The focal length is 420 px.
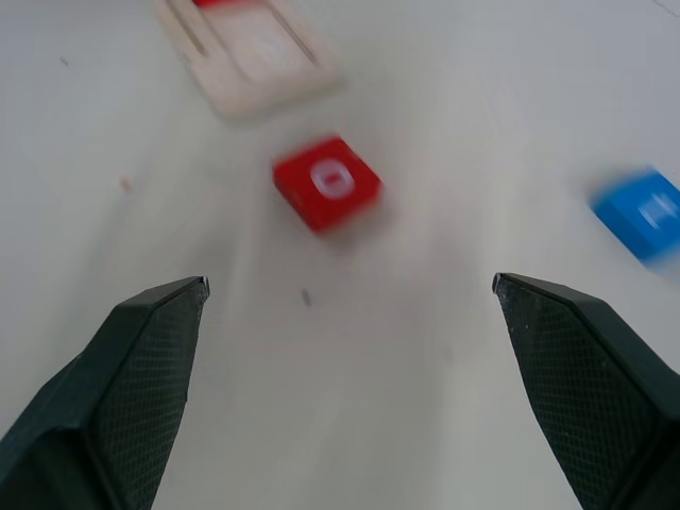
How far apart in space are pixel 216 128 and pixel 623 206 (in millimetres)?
183

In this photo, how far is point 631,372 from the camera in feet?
0.202

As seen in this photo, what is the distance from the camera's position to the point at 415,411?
0.464ft

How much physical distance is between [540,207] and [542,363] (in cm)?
12.5

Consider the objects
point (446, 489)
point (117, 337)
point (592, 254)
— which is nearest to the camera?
point (117, 337)

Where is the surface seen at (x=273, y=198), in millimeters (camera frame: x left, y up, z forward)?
(26, 24, 177)

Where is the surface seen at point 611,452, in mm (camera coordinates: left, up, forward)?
(-43, -30, 64)

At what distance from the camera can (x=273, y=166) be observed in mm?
173

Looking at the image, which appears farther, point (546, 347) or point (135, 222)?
point (135, 222)

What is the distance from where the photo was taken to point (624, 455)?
6.1cm

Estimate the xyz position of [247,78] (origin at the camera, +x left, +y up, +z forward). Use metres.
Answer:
(0.043, 0.086, 0.204)

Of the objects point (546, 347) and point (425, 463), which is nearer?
point (546, 347)

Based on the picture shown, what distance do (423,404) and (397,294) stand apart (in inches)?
1.61

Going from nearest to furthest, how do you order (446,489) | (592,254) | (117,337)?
(117,337) → (446,489) → (592,254)

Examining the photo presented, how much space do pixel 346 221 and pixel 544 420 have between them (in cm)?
11.0

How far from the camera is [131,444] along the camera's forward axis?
0.064m

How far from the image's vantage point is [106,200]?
0.170m

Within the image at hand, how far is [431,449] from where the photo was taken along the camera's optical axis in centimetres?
13.6

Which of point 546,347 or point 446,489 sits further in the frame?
point 446,489

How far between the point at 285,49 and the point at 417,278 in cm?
13.9

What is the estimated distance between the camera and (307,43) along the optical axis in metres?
0.220

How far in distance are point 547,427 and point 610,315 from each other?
0.084 ft

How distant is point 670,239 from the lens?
0.172 metres
